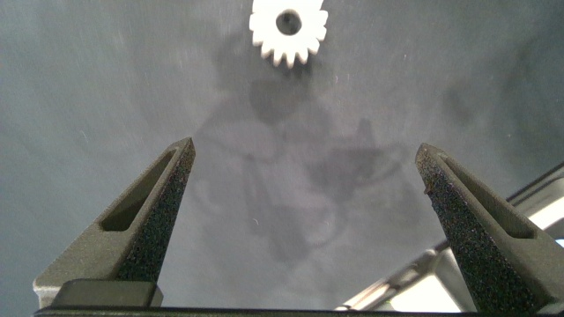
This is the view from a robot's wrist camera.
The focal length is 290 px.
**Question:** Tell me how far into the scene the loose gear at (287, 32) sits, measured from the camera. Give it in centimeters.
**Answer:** 16.9

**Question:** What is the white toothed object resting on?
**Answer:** It is resting on a dark grey surface.

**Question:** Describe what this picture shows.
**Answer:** A gripper's two open fingers frame a grey surface with a white gear near the top and a blurry, silvery-edged object partly visible at the lower right.

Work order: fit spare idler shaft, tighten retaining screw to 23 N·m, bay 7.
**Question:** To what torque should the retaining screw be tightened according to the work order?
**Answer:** The retaining screw should be tightened to 23 N·m.

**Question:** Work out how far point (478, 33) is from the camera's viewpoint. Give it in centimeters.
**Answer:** 19.2

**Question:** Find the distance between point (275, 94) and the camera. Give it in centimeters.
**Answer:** 19.1

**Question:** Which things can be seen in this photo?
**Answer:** A white gear, two dark gripper fingers, a grey surface and part of a silvery-edged object in the lower right corner are in view.

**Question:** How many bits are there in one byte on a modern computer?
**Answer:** There are eight bits in one byte.

